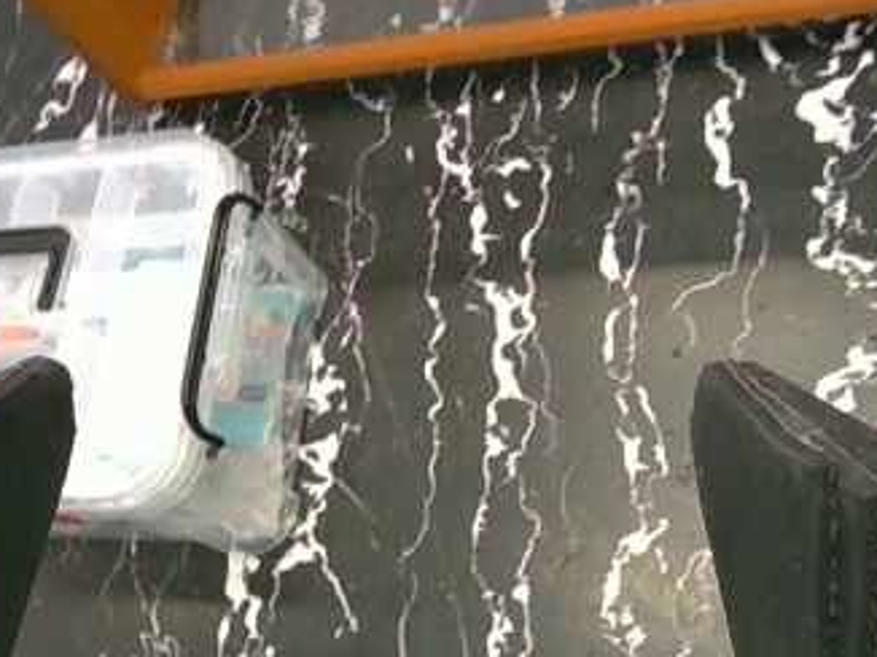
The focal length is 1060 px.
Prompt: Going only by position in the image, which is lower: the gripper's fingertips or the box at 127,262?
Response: the gripper's fingertips

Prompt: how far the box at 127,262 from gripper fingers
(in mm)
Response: 324

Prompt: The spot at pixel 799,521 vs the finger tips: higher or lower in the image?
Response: lower

